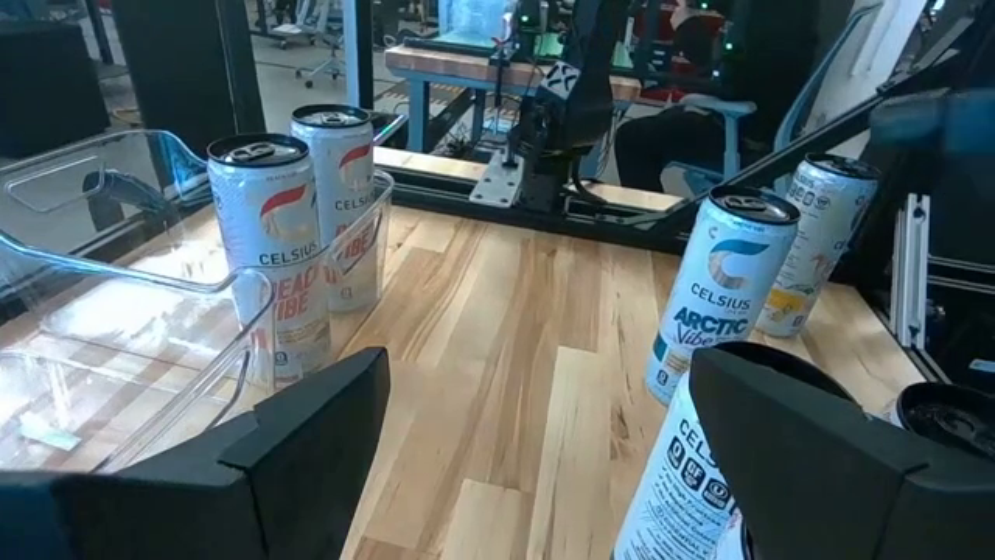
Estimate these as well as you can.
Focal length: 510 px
Operator: Give the distance from the end effector fingertips to the bin cans at [296, 218].
Robot: 0.240 metres.
